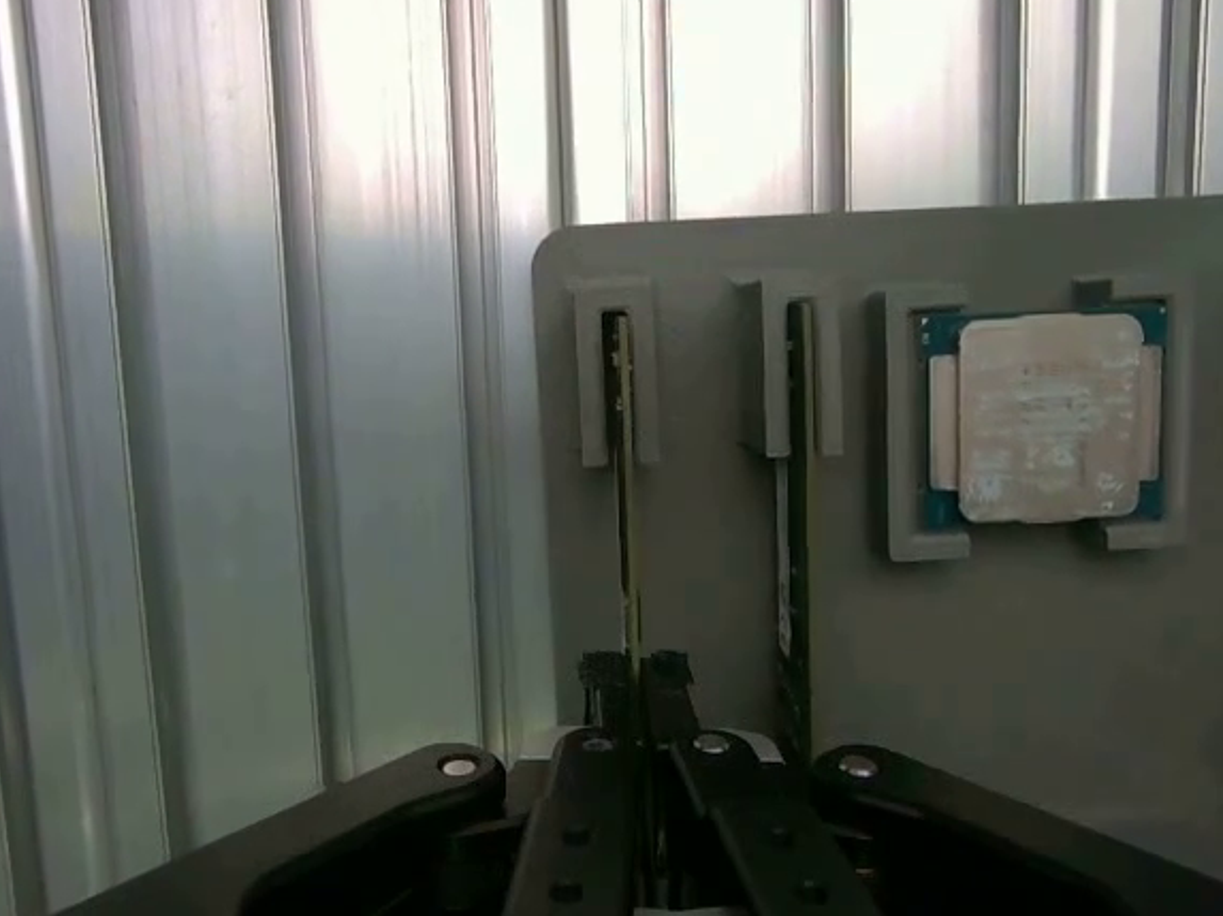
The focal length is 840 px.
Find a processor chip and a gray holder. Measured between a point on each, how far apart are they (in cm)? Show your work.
Processor chip: at (1049, 417), depth: about 17.3 cm
Gray holder: at (1012, 688), depth: about 19.2 cm
Gap across the image: about 6.2 cm
Depth gap = 19.2 - 17.3 = 1.9 cm
Distance = sqrt(gap across the image^2 + depth gap^2) = sqrt(6.2^2 + 1.9^2) = 6.5 cm
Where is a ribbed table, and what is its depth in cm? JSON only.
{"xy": [220, 434], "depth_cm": 19.5}
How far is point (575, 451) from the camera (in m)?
0.19
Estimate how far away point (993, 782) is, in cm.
19.4
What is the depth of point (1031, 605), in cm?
19.0
